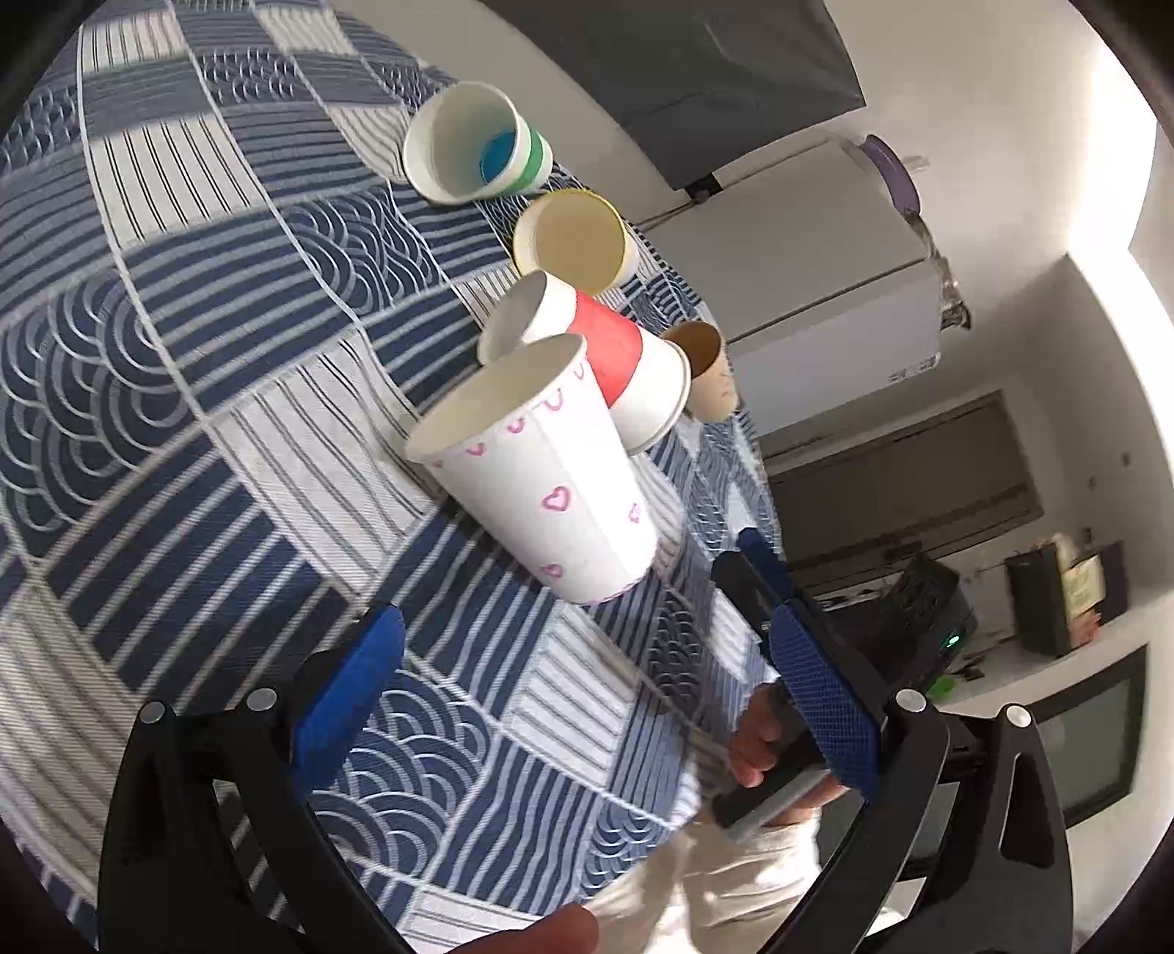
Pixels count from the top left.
Q1. What does the heart-patterned paper cup @ <523, 442> measure lengthwise, in cm? Reply in plain English.
A1. I make the heart-patterned paper cup @ <523, 442> about 9.8 cm.

Q2. gripper aperture needed for the heart-patterned paper cup @ <523, 442>, in cm? Reply in plain English.
A2. Roughly 5.5 cm.

Q3. How far off is the heart-patterned paper cup @ <523, 442> from the brown cup @ <711, 402>, in cm? Reply in plain English.
A3. approx 30.8 cm

Q4. distance from camera to the heart-patterned paper cup @ <523, 442>, in cm? Reply in plain English.
A4. Around 12.1 cm.

